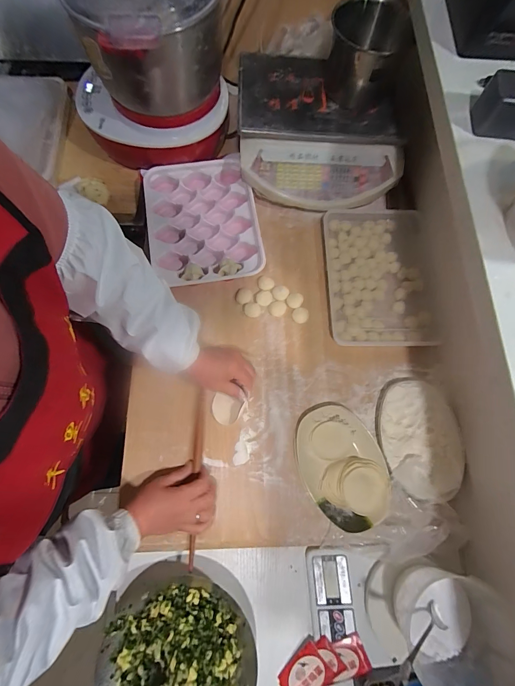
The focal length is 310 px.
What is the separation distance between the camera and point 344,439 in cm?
53.9

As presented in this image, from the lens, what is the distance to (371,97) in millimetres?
594

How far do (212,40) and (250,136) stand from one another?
14.6 centimetres

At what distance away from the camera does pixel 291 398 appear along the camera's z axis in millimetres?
563

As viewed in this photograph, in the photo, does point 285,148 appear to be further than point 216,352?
Yes

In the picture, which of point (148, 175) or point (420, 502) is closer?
point (420, 502)

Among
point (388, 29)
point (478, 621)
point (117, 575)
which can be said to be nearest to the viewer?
point (117, 575)

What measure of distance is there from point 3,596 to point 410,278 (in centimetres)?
75.3

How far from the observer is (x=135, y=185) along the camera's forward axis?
2.186ft

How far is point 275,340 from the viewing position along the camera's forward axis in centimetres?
59.2

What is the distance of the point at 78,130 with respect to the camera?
27.47 inches

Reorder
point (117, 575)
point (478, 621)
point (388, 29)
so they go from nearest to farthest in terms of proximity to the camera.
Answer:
point (117, 575) < point (478, 621) < point (388, 29)

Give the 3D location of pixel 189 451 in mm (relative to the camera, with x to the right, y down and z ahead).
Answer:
(-119, 188, 534)

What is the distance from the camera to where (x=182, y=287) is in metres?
0.609

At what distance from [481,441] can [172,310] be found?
1.876 feet

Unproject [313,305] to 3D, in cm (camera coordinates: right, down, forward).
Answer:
(11.2, -7.5, 61.4)

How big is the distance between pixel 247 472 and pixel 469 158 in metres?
0.564

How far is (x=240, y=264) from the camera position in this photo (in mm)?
606

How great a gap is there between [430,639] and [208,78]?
962mm

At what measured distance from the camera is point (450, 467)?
519 millimetres

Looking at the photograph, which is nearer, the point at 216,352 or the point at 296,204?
the point at 216,352

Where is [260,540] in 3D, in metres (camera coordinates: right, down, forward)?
(0.005, 0.324, 0.502)

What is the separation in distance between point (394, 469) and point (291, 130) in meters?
0.645
